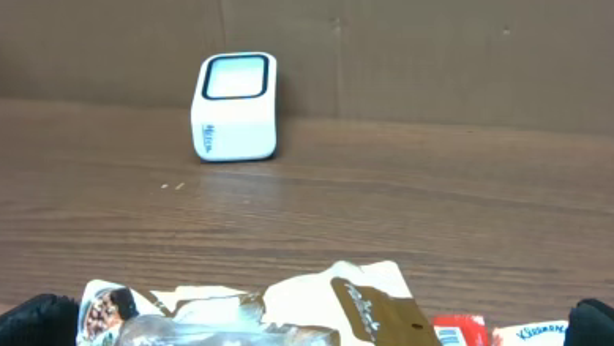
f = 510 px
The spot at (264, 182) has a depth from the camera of 523 mm.
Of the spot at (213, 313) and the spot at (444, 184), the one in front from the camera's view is the spot at (213, 313).
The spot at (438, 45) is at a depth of 573 mm.
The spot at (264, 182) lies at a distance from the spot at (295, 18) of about 218 mm.
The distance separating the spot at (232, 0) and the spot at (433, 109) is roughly 281 mm.
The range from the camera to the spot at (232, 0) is 624 mm.
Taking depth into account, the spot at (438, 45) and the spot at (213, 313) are 393 mm apart.
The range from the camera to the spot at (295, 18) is 610 mm.
